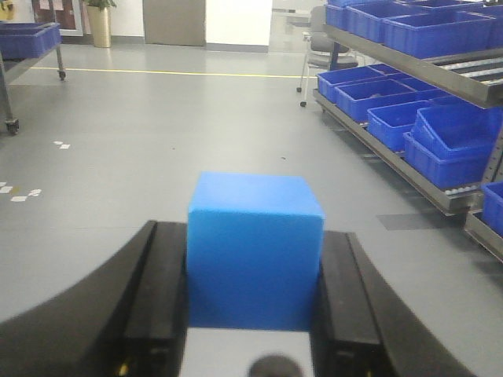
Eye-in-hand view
Input: Give your best guess for how wide the small matte blue cube is.
A: 3.3 cm
B: 5.9 cm
Output: A
